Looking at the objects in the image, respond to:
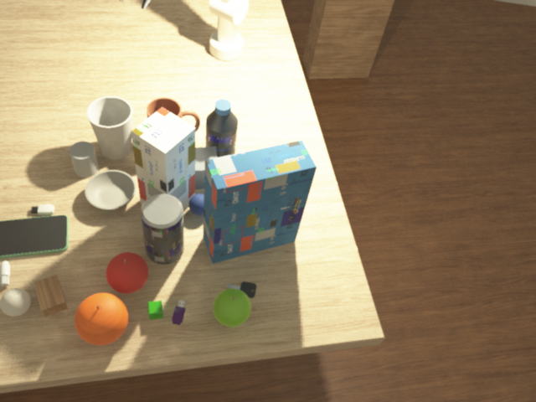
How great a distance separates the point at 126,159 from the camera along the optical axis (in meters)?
1.030

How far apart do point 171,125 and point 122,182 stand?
8.23 inches

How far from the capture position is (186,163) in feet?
2.886

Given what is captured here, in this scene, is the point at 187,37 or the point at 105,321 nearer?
the point at 105,321

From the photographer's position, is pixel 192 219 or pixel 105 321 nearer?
pixel 105 321

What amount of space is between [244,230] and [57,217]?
33.8 centimetres

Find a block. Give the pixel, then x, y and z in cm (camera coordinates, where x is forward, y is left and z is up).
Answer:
(50, 296), at (82.2, 33.9, -14.8)

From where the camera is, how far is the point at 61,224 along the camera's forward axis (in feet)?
3.011

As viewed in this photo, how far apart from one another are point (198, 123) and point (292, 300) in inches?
15.49

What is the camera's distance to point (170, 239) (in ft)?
2.755

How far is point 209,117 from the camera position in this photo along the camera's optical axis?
97.4 centimetres

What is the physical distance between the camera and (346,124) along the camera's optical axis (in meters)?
2.406

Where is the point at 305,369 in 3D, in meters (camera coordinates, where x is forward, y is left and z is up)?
(1.710, -0.121, -0.548)

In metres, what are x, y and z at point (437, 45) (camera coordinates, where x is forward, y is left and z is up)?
(2.846, -0.917, 0.840)

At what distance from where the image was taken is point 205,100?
45.41 inches

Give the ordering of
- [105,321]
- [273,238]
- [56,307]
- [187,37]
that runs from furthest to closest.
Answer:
[187,37]
[273,238]
[56,307]
[105,321]

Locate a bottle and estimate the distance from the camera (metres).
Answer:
[222, 128], 0.967 metres

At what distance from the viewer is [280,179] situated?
78.3cm

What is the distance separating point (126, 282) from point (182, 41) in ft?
2.211
